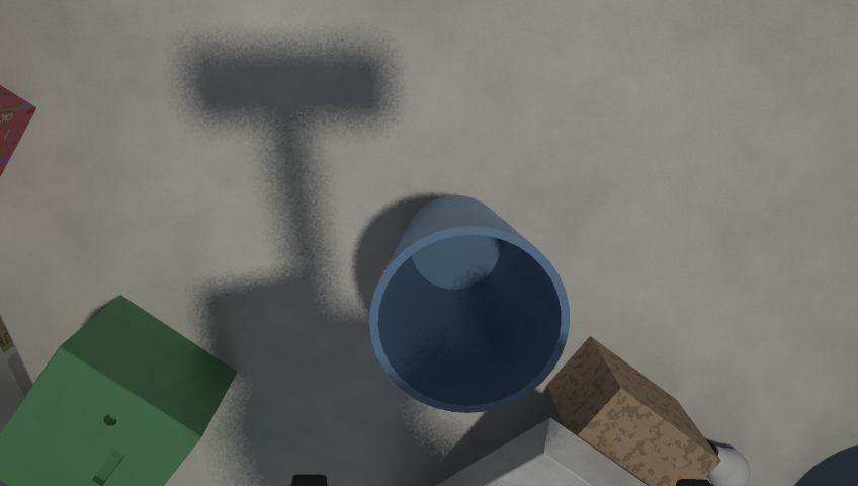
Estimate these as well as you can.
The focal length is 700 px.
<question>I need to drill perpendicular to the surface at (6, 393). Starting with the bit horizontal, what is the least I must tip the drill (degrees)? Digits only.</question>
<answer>0</answer>
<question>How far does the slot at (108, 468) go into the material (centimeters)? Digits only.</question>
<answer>0.3</answer>
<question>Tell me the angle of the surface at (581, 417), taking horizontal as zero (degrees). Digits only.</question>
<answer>90</answer>
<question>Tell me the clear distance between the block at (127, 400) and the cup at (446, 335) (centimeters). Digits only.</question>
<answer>9.6</answer>
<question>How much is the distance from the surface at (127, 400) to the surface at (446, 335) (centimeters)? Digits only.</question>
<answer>13.5</answer>
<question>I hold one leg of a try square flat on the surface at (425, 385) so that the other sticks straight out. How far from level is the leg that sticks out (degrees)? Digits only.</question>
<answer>6</answer>
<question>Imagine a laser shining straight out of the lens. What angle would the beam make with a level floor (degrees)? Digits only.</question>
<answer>74</answer>
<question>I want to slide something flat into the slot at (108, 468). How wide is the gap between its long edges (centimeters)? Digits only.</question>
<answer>0.5</answer>
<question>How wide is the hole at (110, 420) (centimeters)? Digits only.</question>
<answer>0.5</answer>
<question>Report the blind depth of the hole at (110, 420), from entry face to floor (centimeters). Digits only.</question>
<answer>0.5</answer>
